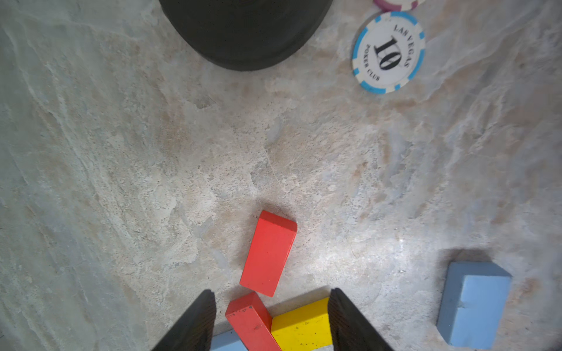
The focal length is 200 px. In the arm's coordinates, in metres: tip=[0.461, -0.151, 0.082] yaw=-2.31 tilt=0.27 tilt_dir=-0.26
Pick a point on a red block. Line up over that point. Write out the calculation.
Red block: at (276, 229)
Where the gripper would land: (281, 242)
Offset right in the picture ≈ -0.005 m
Offset up in the picture ≈ 0.008 m
Picture right, in the arm's axes = (cos(yaw), sin(yaw)) = (cos(-2.31), sin(-2.31)) = (-0.674, -0.739)
Picture up, in the arm's axes = (-sin(yaw), cos(yaw)) = (0.739, -0.674)
Move = offset right × picture right + offset up × picture up = -0.005 × (-0.674, -0.739) + 0.008 × (0.739, -0.674) = (0.009, -0.002) m
Target = tip + move = (0.461, -0.151) + (0.009, -0.002) = (0.470, -0.153) m
Distance to move = √(0.009² + (-0.002)²) = 0.009 m
Lined up already (within 0.02 m)? 0.009 < 0.02, so yes
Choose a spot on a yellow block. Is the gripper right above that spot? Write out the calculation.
Yellow block: at (301, 327)
Where the gripper would land: (281, 242)
Offset right in the picture ≈ 0.016 m
Offset up in the picture ≈ -0.073 m
Picture right, in the arm's axes = (cos(yaw), sin(yaw)) = (cos(-2.31), sin(-2.31)) = (-0.674, -0.739)
Picture up, in the arm's axes = (-sin(yaw), cos(yaw)) = (0.739, -0.674)
Move = offset right × picture right + offset up × picture up = 0.016 × (-0.674, -0.739) + (-0.073) × (0.739, -0.674) = (-0.065, 0.037) m
Target = tip + move = (0.461, -0.151) + (-0.065, 0.037) = (0.396, -0.114) m
Distance to move = √((-0.065)² + 0.037²) = 0.075 m
Lined up (within 0.02 m)? 0.075 ≥ 0.02, so no
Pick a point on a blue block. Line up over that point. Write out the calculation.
Blue block: at (479, 282)
Where the gripper would land: (281, 242)
Offset right in the picture ≈ 0.133 m
Offset up in the picture ≈ -0.020 m
Picture right, in the arm's axes = (cos(yaw), sin(yaw)) = (cos(-2.31), sin(-2.31)) = (-0.674, -0.739)
Picture up, in the arm's axes = (-sin(yaw), cos(yaw)) = (0.739, -0.674)
Move = offset right × picture right + offset up × picture up = 0.133 × (-0.674, -0.739) + (-0.020) × (0.739, -0.674) = (-0.104, -0.085) m
Target = tip + move = (0.461, -0.151) + (-0.104, -0.085) = (0.357, -0.236) m
Distance to move = √((-0.104)² + (-0.085)²) = 0.134 m
Lined up already (within 0.02 m)? 0.134 ≥ 0.02, so no
